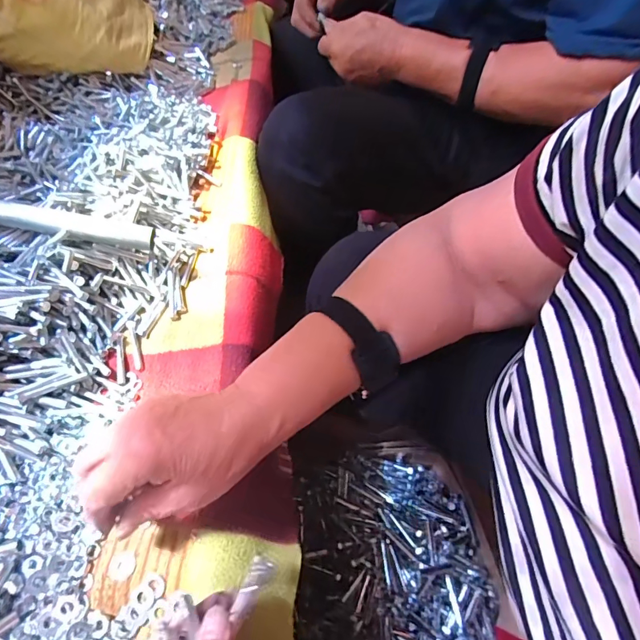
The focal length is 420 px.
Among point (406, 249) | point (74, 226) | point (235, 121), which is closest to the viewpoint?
point (406, 249)

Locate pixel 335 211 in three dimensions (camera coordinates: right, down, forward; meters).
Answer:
(0.020, -0.165, 0.647)

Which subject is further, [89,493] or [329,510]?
[329,510]

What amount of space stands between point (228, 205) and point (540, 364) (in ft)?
1.357

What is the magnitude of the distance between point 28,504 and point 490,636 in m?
0.522

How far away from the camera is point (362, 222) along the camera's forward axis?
901 millimetres

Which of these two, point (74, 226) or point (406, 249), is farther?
point (74, 226)

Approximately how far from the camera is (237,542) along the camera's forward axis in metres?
0.310

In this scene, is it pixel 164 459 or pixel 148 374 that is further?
pixel 148 374

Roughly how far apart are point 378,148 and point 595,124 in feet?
1.218

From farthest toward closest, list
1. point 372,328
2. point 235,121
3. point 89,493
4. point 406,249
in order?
point 235,121
point 406,249
point 372,328
point 89,493

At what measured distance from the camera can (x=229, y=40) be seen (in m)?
0.884

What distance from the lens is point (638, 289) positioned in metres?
0.231

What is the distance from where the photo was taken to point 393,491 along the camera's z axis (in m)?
0.606

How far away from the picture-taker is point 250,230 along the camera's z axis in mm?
518

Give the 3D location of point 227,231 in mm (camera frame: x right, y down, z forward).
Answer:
(-117, -110, 513)

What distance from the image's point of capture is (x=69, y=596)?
286mm

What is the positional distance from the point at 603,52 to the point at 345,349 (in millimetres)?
449

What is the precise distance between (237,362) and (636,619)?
31.1cm

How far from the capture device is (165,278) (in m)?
0.447

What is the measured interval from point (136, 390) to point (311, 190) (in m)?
0.368

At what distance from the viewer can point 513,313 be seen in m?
0.354

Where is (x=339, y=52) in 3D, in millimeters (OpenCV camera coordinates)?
(24, -385, 617)
